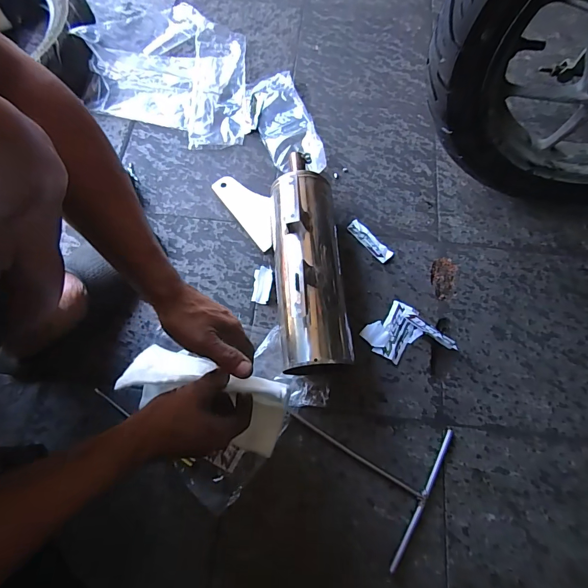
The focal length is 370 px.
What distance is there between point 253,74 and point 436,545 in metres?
0.873

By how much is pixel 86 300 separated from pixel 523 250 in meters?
0.693

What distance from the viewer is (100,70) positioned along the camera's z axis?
2.367ft

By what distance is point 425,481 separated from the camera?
1.648ft

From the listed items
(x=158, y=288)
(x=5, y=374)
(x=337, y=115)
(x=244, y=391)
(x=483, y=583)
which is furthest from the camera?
(x=337, y=115)

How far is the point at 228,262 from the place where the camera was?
62.5 centimetres

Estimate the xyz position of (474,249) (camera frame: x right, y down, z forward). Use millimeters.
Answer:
(304, -74, 616)

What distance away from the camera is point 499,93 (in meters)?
0.458

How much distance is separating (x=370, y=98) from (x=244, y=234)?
38.4 cm

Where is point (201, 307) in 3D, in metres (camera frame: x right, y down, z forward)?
(-0.099, 0.014, 0.399)

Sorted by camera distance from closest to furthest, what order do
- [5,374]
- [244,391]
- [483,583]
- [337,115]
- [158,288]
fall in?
1. [158,288]
2. [244,391]
3. [483,583]
4. [5,374]
5. [337,115]

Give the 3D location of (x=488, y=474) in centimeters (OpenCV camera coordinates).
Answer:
(26.5, 24.7, 50.4)

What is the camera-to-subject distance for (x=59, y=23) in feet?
2.236

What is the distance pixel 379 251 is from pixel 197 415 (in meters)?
0.396

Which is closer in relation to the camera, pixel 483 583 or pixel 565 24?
pixel 483 583

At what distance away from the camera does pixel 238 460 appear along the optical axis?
51.6 centimetres

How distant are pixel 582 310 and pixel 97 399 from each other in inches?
29.69

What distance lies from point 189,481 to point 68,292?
1.022 feet

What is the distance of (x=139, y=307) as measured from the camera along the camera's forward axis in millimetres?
594

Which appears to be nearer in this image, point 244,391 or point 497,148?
point 244,391

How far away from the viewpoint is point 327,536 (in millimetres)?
492

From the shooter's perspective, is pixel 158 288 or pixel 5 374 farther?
pixel 5 374

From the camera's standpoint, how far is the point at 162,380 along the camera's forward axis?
1.445 feet
